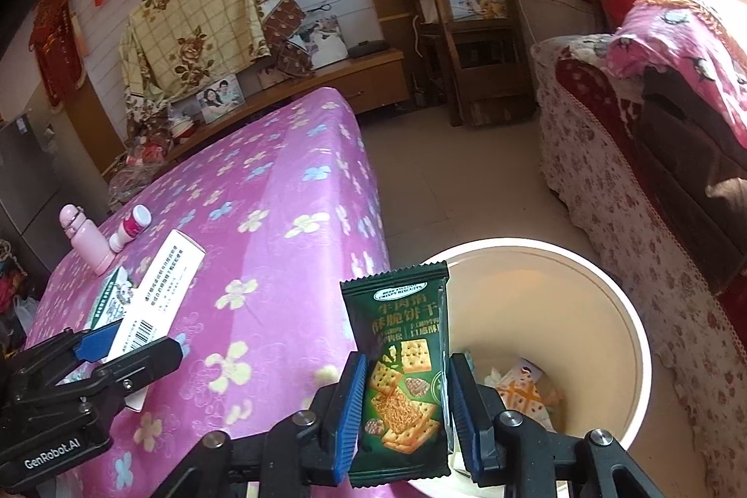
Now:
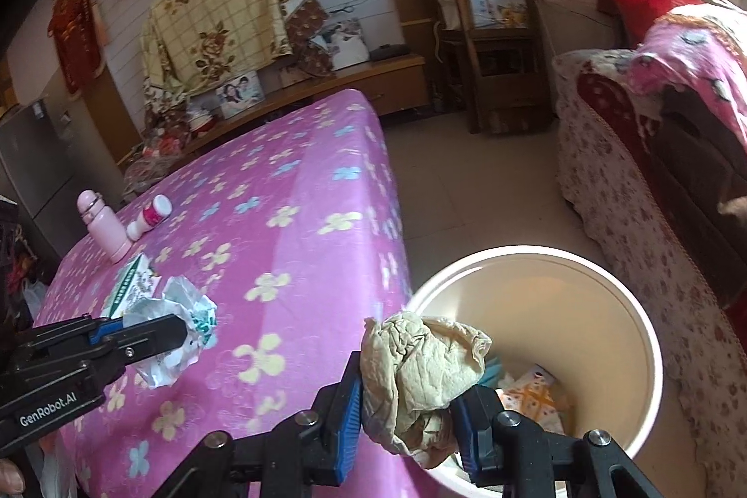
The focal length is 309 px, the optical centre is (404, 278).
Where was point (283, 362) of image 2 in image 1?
[249, 370]
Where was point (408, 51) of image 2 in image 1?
[387, 46]
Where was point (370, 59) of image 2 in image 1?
[350, 57]
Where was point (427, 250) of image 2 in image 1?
[409, 246]
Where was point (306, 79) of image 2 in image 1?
[286, 80]
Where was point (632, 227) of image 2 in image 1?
[618, 214]
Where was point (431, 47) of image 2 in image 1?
[410, 41]
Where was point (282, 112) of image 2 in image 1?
[262, 114]
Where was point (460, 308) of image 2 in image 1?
hidden
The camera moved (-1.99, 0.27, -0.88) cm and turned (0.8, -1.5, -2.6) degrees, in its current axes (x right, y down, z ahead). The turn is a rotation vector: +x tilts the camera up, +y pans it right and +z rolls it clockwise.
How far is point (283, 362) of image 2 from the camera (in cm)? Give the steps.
In image 1: (249, 370)
Lens distortion: too large to triangulate
Depth ≈ 19.6 cm
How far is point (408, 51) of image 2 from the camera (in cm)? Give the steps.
In image 1: (387, 46)
Lens distortion: too large to triangulate
Depth ≈ 126.5 cm
